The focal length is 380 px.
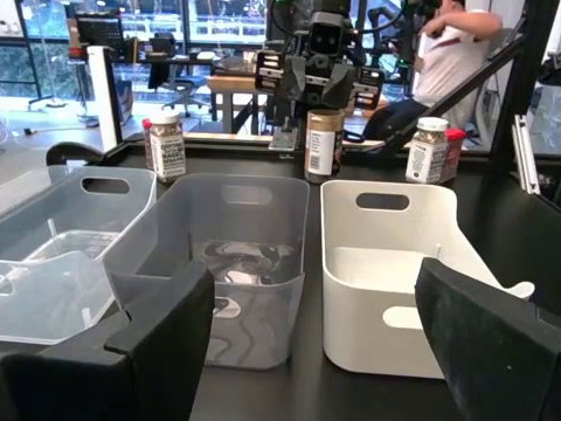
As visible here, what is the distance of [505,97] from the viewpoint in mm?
698

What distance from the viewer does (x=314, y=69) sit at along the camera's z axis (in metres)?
0.522

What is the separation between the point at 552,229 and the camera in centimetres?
54.9

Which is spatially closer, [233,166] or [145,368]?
[145,368]

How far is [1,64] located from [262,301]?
417.3cm

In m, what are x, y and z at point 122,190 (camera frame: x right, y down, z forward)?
(-0.220, -0.028, 0.525)

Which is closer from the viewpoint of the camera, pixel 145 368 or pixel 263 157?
pixel 145 368

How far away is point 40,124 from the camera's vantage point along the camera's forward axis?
335.3 centimetres

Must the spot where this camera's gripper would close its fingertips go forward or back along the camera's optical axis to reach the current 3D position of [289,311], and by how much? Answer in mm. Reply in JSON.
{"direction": "forward", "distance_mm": 175}

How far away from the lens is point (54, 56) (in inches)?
132.16

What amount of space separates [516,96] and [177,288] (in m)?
0.789

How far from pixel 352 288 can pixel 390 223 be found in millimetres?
199

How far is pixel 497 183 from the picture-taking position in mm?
703

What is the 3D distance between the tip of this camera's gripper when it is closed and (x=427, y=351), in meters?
0.224

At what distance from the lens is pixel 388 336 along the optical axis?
0.281 m

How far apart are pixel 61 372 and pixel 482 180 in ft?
2.582

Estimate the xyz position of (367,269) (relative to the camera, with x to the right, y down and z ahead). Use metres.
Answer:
(0.096, 0.065, 0.416)

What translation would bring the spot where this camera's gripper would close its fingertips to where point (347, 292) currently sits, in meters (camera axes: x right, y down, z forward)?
(0.038, 0.037, 0.157)

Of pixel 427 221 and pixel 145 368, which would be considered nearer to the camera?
pixel 145 368

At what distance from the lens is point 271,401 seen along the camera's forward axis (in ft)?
0.924

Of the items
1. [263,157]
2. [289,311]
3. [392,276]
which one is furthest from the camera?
[263,157]

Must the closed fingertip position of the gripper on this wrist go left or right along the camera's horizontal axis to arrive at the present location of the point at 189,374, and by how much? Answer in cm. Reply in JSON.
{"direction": "left", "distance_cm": 3.0}

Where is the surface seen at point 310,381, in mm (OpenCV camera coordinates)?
(24, 136, 298)

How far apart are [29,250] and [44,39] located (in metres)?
3.696

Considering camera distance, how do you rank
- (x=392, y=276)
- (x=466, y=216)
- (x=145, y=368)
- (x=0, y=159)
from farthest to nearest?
(x=0, y=159) → (x=466, y=216) → (x=392, y=276) → (x=145, y=368)

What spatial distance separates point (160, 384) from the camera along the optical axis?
6.8 cm

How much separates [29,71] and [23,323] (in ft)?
12.863
